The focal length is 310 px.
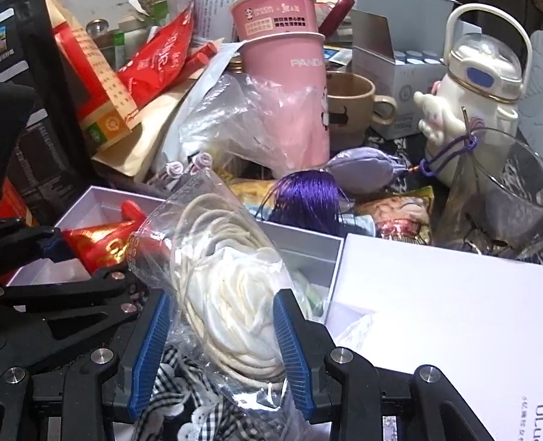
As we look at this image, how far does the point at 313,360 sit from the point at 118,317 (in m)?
0.079

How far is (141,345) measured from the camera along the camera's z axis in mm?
75

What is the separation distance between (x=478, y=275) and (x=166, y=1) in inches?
20.52

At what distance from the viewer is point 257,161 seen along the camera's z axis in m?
0.219

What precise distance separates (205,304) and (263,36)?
0.220 metres

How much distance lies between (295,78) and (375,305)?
0.186 m

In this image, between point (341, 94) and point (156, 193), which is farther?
point (341, 94)

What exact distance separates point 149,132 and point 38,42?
0.136 metres

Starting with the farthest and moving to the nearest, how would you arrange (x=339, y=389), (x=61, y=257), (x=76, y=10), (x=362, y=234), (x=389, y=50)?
1. (x=76, y=10)
2. (x=389, y=50)
3. (x=362, y=234)
4. (x=61, y=257)
5. (x=339, y=389)

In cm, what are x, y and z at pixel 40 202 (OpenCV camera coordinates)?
(-22.4, -1.7, 23.7)

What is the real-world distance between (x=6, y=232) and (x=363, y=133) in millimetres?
355

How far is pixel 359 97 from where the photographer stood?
0.966ft

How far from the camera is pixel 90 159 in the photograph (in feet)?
0.818

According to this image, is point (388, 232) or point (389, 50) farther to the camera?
point (389, 50)

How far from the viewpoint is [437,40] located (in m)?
0.360

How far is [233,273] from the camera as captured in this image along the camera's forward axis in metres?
0.110

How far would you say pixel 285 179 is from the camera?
0.201 m

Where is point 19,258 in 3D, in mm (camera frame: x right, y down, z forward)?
(-140, 23, 128)

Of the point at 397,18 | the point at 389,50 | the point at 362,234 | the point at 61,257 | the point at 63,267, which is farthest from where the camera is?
the point at 397,18

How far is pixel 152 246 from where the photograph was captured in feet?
0.379

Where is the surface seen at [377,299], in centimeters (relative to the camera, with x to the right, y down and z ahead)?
(5.7, 4.1, 15.3)

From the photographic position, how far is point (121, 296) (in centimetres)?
12.4

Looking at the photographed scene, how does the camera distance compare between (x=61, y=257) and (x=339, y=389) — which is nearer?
(x=339, y=389)
